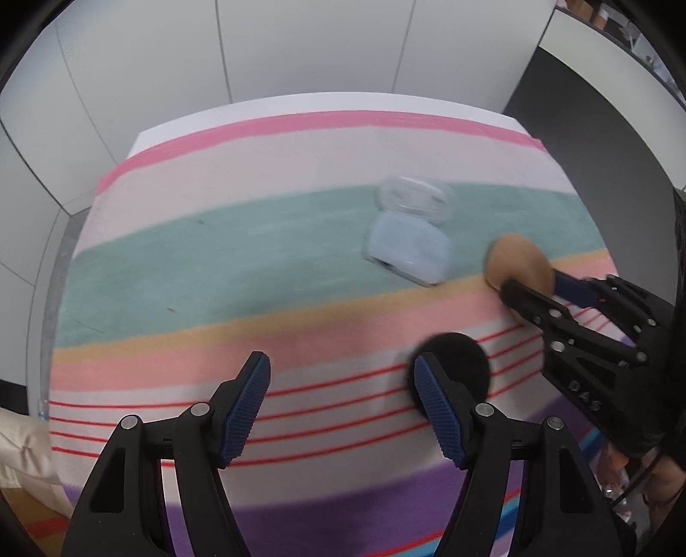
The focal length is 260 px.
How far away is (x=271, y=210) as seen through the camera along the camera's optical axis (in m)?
0.17

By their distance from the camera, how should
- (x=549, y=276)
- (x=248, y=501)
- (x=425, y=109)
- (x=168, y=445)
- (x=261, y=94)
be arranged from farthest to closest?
(x=261, y=94) > (x=425, y=109) > (x=549, y=276) > (x=248, y=501) > (x=168, y=445)

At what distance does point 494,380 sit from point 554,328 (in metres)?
0.06

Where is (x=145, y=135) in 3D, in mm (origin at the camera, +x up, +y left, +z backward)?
(182, 229, -205)

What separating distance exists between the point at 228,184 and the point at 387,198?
12.1cm

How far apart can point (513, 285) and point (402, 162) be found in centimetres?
13.5

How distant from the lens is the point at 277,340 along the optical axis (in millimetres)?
141

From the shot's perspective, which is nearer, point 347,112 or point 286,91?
point 347,112

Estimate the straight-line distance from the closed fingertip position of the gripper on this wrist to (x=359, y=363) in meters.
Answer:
0.02

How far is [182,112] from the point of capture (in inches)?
21.02

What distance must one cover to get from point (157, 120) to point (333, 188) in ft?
2.54

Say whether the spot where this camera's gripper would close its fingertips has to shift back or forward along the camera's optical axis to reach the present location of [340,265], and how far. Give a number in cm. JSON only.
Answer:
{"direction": "forward", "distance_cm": 3.0}

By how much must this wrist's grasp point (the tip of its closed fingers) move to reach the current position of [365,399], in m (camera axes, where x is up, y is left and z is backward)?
(-0.025, -0.013, -0.003)

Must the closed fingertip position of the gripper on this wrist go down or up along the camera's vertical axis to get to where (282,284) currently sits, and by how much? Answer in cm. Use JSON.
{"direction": "up", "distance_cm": 3.8}

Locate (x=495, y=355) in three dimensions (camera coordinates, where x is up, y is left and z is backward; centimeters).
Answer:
(-4.3, -10.1, -14.8)

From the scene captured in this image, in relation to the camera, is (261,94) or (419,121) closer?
(419,121)

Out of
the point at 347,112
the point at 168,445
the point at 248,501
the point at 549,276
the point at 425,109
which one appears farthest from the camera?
the point at 425,109

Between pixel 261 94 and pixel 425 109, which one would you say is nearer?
pixel 425 109

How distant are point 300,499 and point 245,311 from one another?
0.370 feet

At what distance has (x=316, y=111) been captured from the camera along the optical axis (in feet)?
0.73

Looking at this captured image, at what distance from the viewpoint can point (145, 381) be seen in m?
0.12

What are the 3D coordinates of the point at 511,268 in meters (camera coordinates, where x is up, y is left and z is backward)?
(0.015, -0.117, -0.154)

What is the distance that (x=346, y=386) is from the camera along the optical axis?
0.445 feet

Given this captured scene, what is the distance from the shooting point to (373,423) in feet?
0.42

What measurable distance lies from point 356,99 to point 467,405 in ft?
1.00

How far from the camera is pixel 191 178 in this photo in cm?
18.0

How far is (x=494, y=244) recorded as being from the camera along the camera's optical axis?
0.18m
